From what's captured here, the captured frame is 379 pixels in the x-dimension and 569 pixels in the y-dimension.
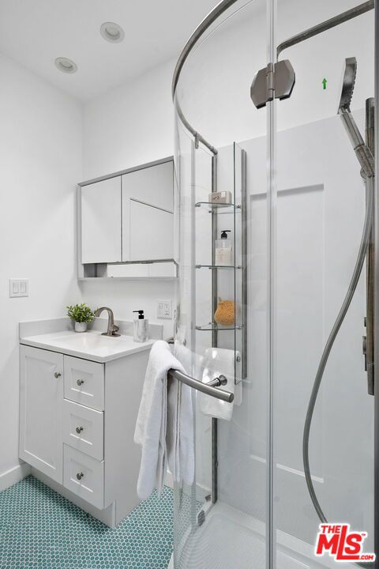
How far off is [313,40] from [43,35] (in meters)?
1.66

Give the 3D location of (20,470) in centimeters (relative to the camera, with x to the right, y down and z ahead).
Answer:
(-101, 111, 179)

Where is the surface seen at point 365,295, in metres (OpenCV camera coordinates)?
(0.35, 0.02, 0.59)

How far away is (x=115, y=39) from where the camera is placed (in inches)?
64.6

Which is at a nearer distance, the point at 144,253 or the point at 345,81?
the point at 345,81

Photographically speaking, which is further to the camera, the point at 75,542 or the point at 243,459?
the point at 75,542

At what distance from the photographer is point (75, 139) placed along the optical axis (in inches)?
85.4

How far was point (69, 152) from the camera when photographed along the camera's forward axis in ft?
6.98

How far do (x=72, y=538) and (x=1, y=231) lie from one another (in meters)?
1.61

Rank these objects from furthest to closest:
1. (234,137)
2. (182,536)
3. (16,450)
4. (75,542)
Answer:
(16,450) > (75,542) > (182,536) > (234,137)

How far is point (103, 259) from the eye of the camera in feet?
6.58

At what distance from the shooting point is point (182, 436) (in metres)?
0.90

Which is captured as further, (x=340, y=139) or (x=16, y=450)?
(x=16, y=450)

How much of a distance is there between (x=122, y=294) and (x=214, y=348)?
1254 mm

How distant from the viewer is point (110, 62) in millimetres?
1793

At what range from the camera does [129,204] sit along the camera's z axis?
1.89 metres

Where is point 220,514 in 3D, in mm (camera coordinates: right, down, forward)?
(87, 643, 837)

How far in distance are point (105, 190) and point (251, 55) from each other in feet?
4.94

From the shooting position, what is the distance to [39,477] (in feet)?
5.82

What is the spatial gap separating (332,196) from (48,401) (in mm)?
1683

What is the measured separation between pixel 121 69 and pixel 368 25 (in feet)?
5.61

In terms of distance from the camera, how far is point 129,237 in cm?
189

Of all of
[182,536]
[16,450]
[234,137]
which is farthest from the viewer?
[16,450]
